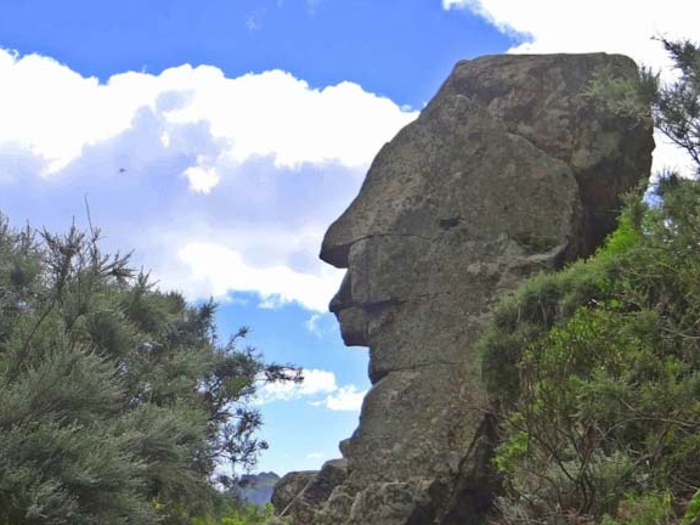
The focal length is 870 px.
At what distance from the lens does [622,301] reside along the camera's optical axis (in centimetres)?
1278

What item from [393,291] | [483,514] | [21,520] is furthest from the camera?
[393,291]

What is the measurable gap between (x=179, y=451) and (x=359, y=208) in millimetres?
12339

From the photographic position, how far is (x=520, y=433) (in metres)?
12.0

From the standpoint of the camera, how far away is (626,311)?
13.1m

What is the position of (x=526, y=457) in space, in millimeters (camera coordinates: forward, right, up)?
(10594, 2166, -2389)

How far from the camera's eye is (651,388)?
704cm

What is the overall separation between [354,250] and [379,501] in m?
5.95

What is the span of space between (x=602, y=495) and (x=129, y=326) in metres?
5.58

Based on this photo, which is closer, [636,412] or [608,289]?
[636,412]

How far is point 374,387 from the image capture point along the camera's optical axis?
1787 centimetres

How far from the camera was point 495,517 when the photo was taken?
1536cm

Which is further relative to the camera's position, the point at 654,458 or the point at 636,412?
the point at 654,458

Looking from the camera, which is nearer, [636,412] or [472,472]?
[636,412]

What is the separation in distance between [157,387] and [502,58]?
46.3 ft

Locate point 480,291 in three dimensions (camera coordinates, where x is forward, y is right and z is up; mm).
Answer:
(17828, 2684, -588)

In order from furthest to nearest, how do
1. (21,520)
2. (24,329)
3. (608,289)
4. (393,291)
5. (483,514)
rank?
(393,291) → (483,514) → (608,289) → (24,329) → (21,520)

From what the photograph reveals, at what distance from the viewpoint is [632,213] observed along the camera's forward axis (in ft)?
30.5

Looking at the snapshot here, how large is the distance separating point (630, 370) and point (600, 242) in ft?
31.0

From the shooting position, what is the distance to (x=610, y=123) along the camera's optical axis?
754 inches

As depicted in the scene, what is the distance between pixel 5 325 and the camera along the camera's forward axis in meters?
9.30

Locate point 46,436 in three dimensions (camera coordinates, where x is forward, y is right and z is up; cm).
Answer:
(633, -223, -128)

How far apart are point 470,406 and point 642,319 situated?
796 cm
